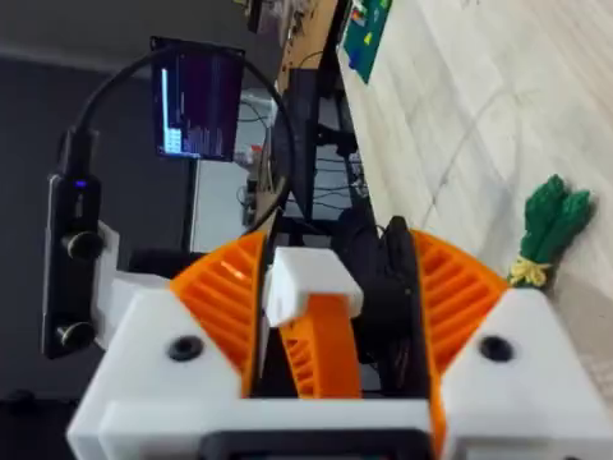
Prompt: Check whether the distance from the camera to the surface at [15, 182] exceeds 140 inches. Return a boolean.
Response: False

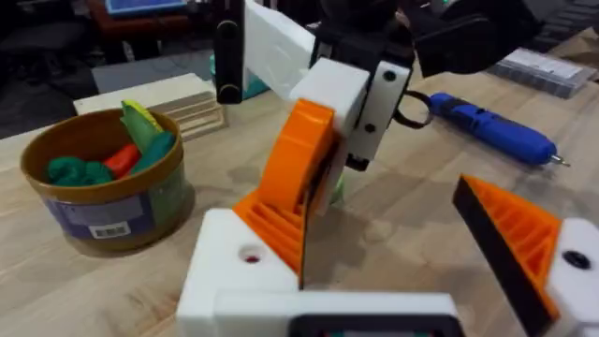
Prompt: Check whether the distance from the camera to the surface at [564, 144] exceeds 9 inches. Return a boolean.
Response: True

